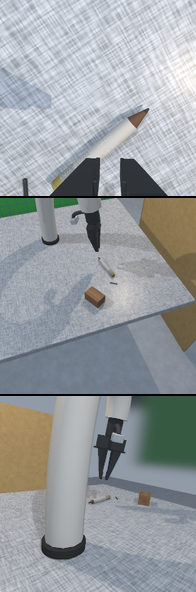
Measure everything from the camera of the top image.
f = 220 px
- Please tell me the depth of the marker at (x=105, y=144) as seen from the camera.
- 23.8 centimeters
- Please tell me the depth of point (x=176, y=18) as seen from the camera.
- 22.1 centimeters
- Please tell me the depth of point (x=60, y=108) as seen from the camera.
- 24.2 centimeters
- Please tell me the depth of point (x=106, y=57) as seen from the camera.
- 22.9 centimeters
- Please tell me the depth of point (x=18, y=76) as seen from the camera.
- 23.0 centimeters
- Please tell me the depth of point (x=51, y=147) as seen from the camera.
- 25.4 centimeters
